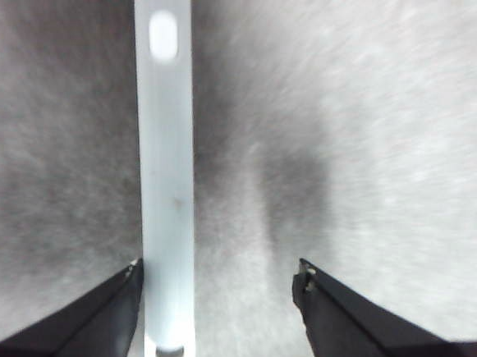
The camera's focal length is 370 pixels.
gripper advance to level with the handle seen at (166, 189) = 1.6 centimeters
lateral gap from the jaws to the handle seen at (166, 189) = Left 2.0 centimeters
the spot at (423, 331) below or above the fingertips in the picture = Below
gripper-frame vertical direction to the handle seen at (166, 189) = Up
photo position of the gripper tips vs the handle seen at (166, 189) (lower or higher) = Lower
